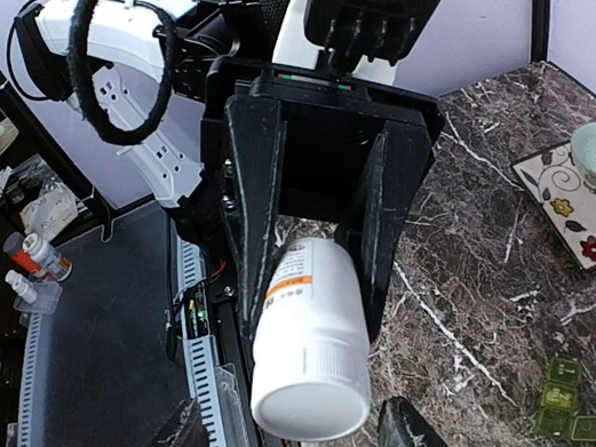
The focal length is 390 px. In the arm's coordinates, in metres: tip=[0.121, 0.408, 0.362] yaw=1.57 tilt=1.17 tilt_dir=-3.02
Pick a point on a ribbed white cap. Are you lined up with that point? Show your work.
Ribbed white cap: pixel (311, 393)
Spot straight below the gripper: (293, 416)
Offset right in the picture: about 0.009 m
Offset up in the picture: about 0.002 m
Picture right, in the arm's axes = (cos(yaw), sin(yaw)) = (cos(1.57), sin(1.57)) = (0.001, 1.000)
Picture up, in the arm's axes = (-sin(yaw), cos(yaw)) = (-1.000, 0.001)
Move = offset right * picture right + offset up * picture up = 0.009 * (0.001, 1.000) + 0.002 * (-1.000, 0.001) = (-0.002, 0.009) m
New position = tip + move = (0.121, 0.408) + (-0.002, 0.009) = (0.119, 0.417) m
Distance to move = sqrt((-0.002)^2 + 0.009^2) = 0.009 m
Lined up (within 0.02 m)? 0.009 < 0.02, so yes
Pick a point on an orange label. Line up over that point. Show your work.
Orange label: pixel (299, 280)
Spot straight below the gripper: (293, 416)
Offset right in the picture: about 0.005 m
Offset up in the picture: about 0.036 m
Picture right, in the arm's axes = (cos(yaw), sin(yaw)) = (cos(1.57), sin(1.57)) = (0.001, 1.000)
Picture up, in the arm's axes = (-sin(yaw), cos(yaw)) = (-1.000, 0.001)
Move = offset right * picture right + offset up * picture up = 0.005 * (0.001, 1.000) + 0.036 * (-1.000, 0.001) = (-0.036, 0.005) m
New position = tip + move = (0.121, 0.408) + (-0.036, 0.005) = (0.085, 0.413) m
Distance to move = sqrt((-0.036)^2 + 0.005^2) = 0.036 m
Already lined up (within 0.02 m)? 0.036 >= 0.02, so no
